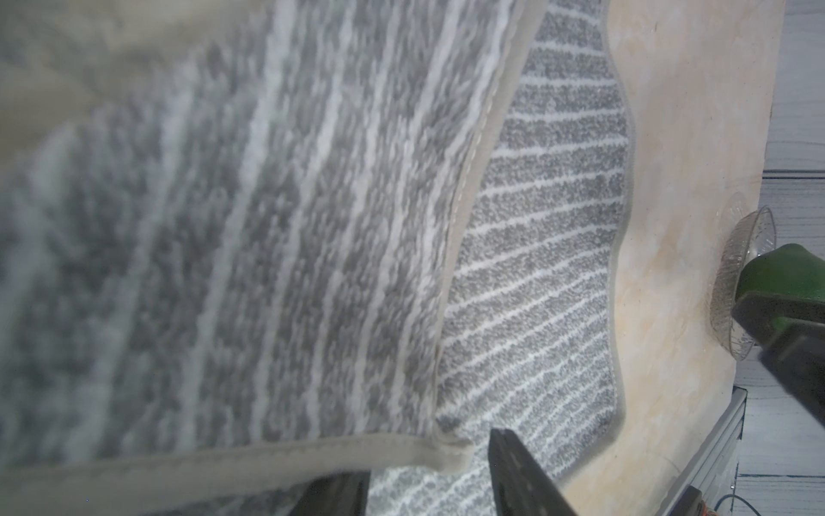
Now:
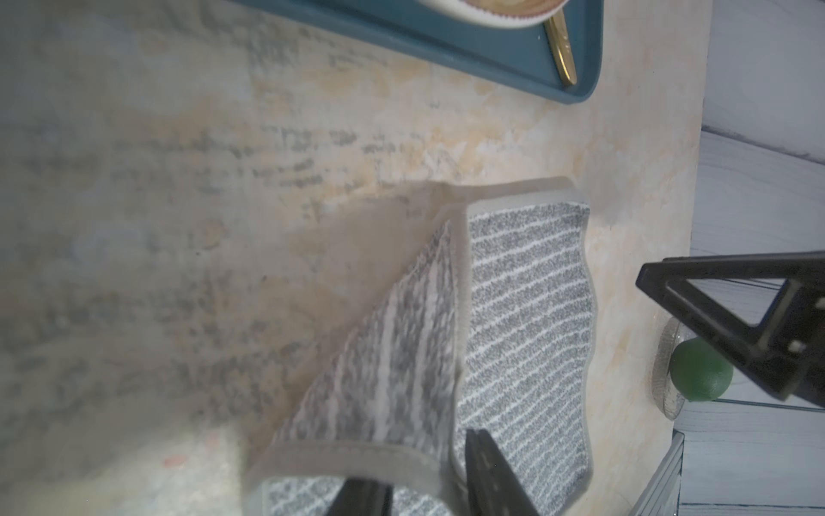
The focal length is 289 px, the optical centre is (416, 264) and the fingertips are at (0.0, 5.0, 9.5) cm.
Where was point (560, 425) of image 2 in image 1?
[571, 333]
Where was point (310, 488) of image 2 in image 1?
out of view
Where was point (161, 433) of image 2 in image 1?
out of view
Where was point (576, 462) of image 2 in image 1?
[598, 401]
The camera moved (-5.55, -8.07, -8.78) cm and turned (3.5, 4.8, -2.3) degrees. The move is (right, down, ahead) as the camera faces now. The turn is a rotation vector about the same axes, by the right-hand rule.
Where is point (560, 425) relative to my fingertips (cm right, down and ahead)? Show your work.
In image 1: (571, 333)
Lens distortion: small, but non-square pixels can throw off triangulation
Estimated depth ≈ 23.2 cm
Right of the camera ≈ 11.5 cm
Down from the camera ≈ 12.0 cm
From the fingertips = (right, down, depth) - fingertips = (11.5, 12.0, 23.2) - (0.0, 5.0, 9.5) = (11.5, 7.0, 13.7) cm
Between the fingers? no
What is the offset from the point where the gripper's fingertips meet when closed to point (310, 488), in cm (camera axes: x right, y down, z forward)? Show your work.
In image 1: out of view, so can't triangulate
Estimated depth ≈ 11.2 cm
Right of the camera ≈ -4.2 cm
Down from the camera ≈ 8.1 cm
From the fingertips = (right, down, depth) - fingertips = (-4.2, 8.1, 11.2) - (0.0, 5.0, 9.5) = (-4.2, 3.1, 1.7) cm
Between the fingers? no
